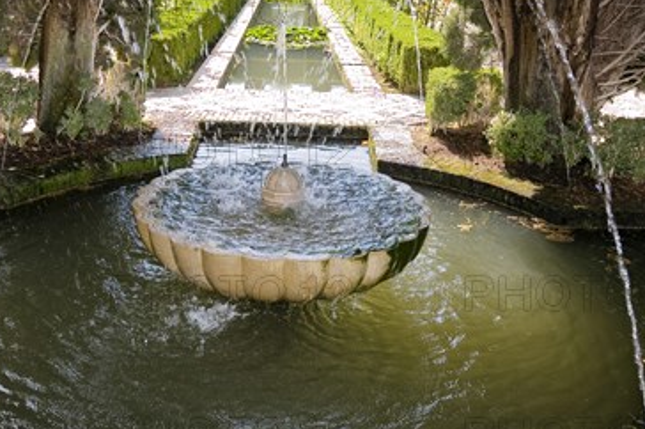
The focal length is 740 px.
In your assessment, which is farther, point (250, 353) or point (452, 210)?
point (452, 210)

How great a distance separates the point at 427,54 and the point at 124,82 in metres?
4.70

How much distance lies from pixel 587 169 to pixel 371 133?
96.1 inches

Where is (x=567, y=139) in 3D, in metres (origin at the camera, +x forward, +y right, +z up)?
(7.00, 2.28, 0.70)

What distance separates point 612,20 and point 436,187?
2.21 meters

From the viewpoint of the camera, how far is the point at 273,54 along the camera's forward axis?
15208 millimetres

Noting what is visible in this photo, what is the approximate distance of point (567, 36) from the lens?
6949 mm

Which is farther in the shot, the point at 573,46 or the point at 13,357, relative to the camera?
the point at 573,46

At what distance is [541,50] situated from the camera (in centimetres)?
722

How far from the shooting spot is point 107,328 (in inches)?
169

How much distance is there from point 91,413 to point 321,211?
1.97m

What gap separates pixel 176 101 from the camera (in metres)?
10.1

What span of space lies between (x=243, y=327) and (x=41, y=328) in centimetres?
118

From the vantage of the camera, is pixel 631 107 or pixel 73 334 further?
pixel 631 107

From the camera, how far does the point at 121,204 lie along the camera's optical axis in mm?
6419

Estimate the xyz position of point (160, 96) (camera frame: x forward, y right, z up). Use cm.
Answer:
(1043, -232, 168)

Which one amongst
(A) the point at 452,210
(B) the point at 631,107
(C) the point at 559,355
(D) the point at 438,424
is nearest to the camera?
(D) the point at 438,424

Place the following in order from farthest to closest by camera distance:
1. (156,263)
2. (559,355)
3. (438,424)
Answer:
(156,263) → (559,355) → (438,424)

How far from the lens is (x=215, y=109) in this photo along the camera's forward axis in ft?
31.8

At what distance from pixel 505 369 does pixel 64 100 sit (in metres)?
5.39

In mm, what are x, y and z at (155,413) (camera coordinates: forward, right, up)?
(3535, -805, -956)

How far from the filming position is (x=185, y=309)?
4537 millimetres

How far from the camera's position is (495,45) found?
839 cm
